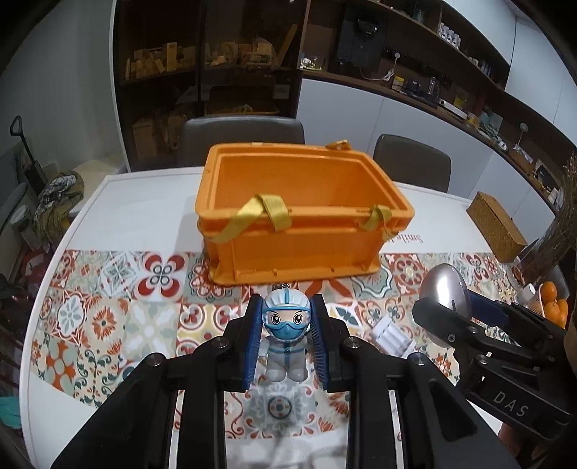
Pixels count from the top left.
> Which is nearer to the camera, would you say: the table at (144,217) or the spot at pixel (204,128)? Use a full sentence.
Checking the table at (144,217) against the spot at pixel (204,128), the one with less depth is the table at (144,217).
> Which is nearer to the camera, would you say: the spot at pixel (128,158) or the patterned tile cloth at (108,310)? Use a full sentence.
Checking the spot at pixel (128,158) against the patterned tile cloth at (108,310), the one with less depth is the patterned tile cloth at (108,310).
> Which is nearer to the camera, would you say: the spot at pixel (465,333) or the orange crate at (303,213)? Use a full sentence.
Checking the spot at pixel (465,333) against the orange crate at (303,213), the one with less depth is the spot at pixel (465,333).
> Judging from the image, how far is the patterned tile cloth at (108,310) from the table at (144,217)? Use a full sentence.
Taking depth into account, the patterned tile cloth at (108,310) and the table at (144,217) are 22.3 cm apart.
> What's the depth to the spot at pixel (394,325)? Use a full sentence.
The z-distance from the camera to the spot at pixel (394,325) is 30.8 cm.
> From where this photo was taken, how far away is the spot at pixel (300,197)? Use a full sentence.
The camera is separated from the spot at pixel (300,197) by 44.2 cm.
